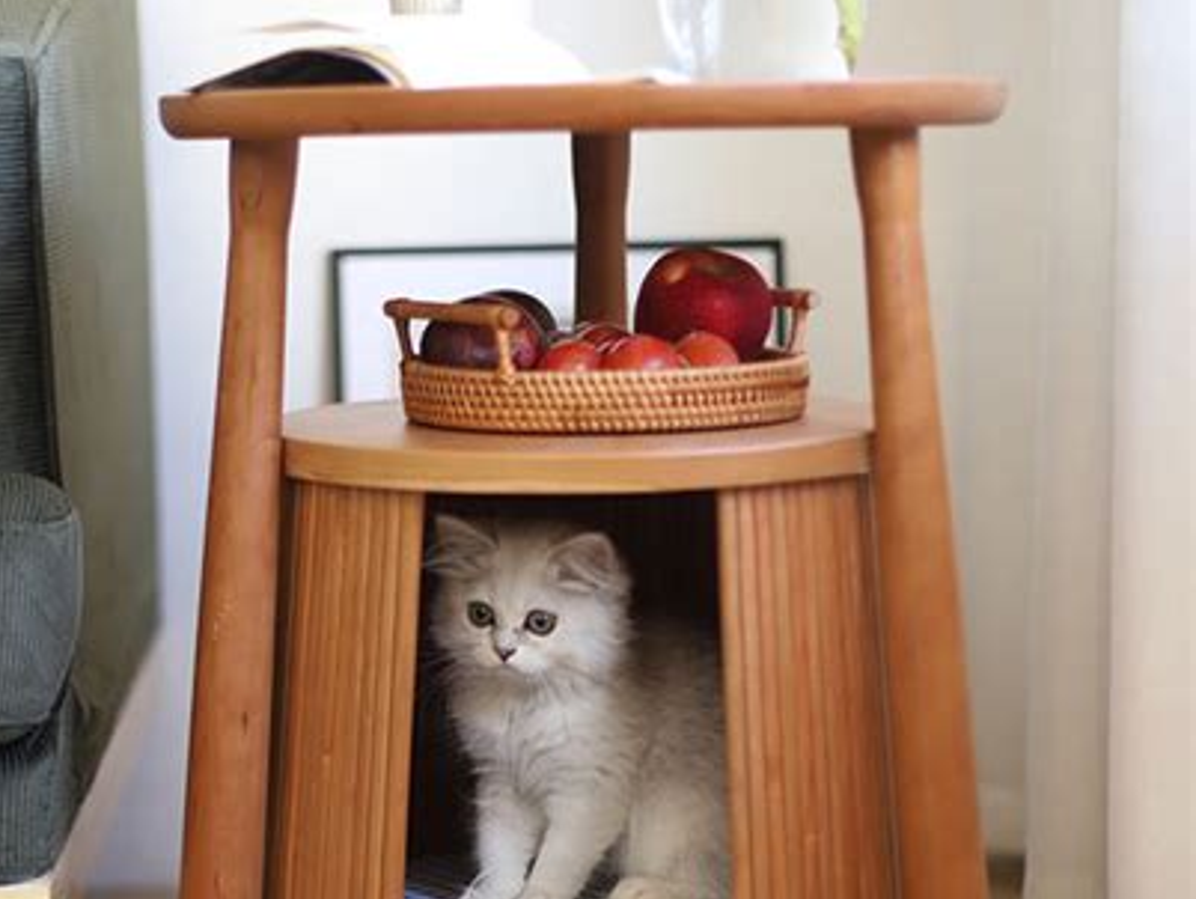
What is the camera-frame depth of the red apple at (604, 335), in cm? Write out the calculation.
Edge pixels: (576, 325), (621, 339)
Real size across the line of sight ≈ 2.6 cm
Size in the image = √((621 - 576)² + (339 - 325)²) = 47 px
Focal length ≈ 4110 px
Distance = focal length × real size / size in the image = 4110 × 2.6 / 47 = 227.4 cm
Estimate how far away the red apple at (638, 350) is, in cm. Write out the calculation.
Edge pixels: (601, 359), (685, 359)
Real size across the line of sight ≈ 4.5 cm
Size in the image = 685 - 601 = 84 px
Distance = focal length × real size / size in the image = 4110 × 4.5 / 84 = 220.2 cm
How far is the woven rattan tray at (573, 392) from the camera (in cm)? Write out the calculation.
Edge pixels: (399, 370), (809, 362)
Real size across the line of sight ≈ 21.9 cm
Size in the image = √((809 - 399)² + (370 - 362)²) = 410 px
Distance = focal length × real size / size in the image = 4110 × 21.9 / 410 = 219.5 cm
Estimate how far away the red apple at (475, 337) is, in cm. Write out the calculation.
Edge pixels: (421, 335), (549, 335)
Real size across the line of sight ≈ 7.0 cm
Size in the image = 549 - 421 = 128 px
Distance = focal length × real size / size in the image = 4110 × 7.0 / 128 = 224.8 cm
